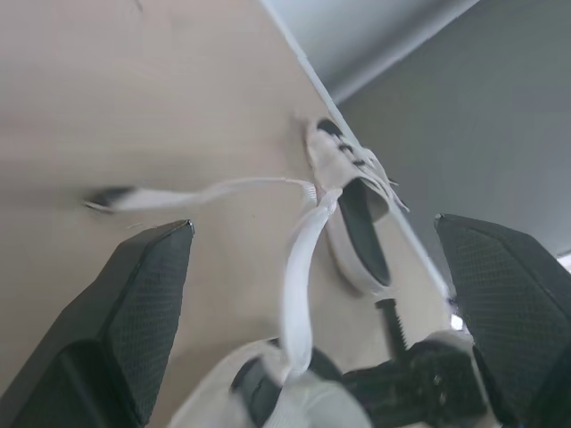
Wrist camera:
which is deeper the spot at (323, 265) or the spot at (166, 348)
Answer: the spot at (323, 265)
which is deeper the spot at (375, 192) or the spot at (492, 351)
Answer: the spot at (375, 192)
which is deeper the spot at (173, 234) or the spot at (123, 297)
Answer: the spot at (173, 234)
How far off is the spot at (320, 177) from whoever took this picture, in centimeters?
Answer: 43.2 cm
